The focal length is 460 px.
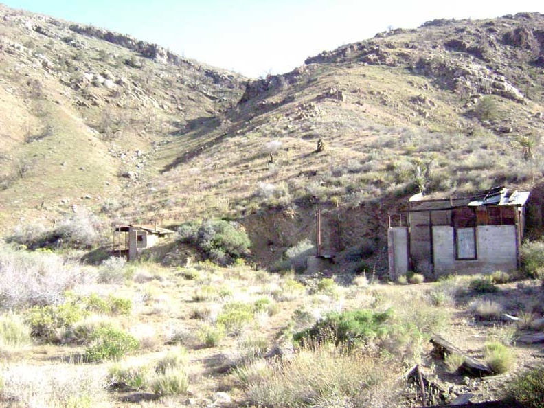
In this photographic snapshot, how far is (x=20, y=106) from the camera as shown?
5269cm

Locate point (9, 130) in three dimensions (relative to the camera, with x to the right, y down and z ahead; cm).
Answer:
(-2740, -765, 4841)

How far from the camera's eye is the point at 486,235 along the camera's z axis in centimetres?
1862

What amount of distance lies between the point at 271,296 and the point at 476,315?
248 inches

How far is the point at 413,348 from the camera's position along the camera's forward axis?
7.68m

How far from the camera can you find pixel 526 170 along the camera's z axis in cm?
2397

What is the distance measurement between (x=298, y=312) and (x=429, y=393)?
4.76 m

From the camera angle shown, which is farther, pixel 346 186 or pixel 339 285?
pixel 346 186

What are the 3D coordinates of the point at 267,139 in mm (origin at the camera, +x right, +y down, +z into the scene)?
(-435, -6319, 45062)

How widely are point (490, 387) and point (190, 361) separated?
16.2 ft

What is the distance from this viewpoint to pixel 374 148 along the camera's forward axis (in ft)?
120

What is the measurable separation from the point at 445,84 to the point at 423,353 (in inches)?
2295

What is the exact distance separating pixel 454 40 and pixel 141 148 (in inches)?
1992

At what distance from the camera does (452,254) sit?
1923 centimetres

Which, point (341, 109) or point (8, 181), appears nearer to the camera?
point (8, 181)

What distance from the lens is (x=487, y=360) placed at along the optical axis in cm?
725

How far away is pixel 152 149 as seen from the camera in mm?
56594

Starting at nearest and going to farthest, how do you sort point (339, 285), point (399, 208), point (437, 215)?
point (339, 285) → point (437, 215) → point (399, 208)

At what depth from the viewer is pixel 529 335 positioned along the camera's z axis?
9.16 meters

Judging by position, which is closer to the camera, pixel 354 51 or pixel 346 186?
pixel 346 186

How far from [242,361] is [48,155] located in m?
44.4

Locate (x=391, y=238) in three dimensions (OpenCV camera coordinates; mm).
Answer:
(5222, 1490, 20281)

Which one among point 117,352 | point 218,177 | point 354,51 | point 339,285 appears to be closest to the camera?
point 117,352
